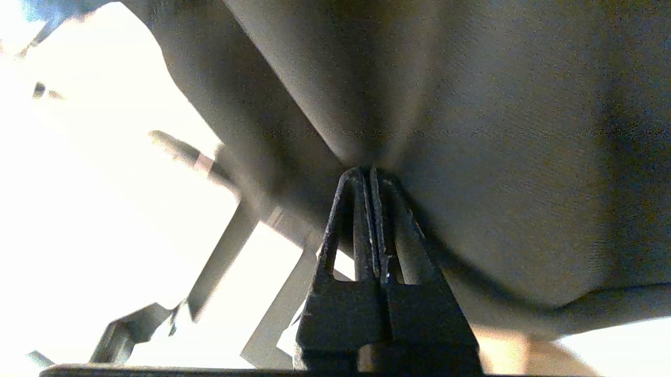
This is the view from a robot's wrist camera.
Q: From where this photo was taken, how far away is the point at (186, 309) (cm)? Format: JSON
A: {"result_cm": 35.8}
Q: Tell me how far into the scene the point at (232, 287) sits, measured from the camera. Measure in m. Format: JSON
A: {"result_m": 0.338}
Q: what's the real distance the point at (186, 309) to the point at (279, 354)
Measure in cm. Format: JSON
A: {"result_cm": 11.0}
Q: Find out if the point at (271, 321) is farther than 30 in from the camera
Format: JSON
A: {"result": false}
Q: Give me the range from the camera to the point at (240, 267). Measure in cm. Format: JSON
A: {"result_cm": 33.1}
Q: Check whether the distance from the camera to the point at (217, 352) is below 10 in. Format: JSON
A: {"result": false}
